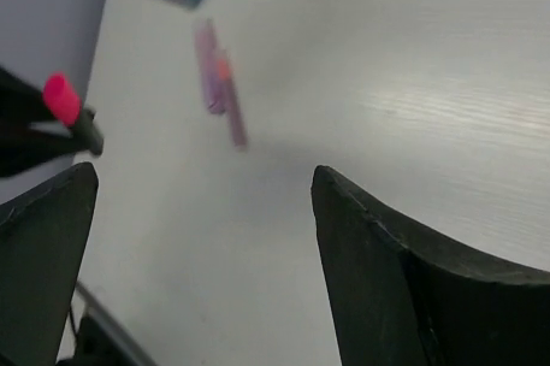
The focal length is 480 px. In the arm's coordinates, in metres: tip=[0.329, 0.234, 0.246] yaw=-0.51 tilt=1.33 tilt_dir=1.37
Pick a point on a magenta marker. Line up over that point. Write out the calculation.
Magenta marker: pixel (60, 98)
Spot straight below the gripper: (505, 219)
Gap right in the picture ~ -0.201 m
Gap up in the picture ~ 0.087 m
Picture right, in the arm's axes = (cos(yaw), sin(yaw)) = (cos(-0.51), sin(-0.51)) = (0.873, -0.488)
Picture up, in the arm's axes = (-sin(yaw), cos(yaw)) = (0.488, 0.873)
Move = gap right * picture right + gap up * picture up = -0.201 * (0.873, -0.488) + 0.087 * (0.488, 0.873) = (-0.133, 0.174) m
New position = tip + move = (0.329, 0.234) + (-0.133, 0.174) = (0.196, 0.408) m
Length of the move = sqrt((-0.133)**2 + 0.174**2) = 0.219 m
Lined up before the move (within 0.02 m)? 0.219 >= 0.02, so no
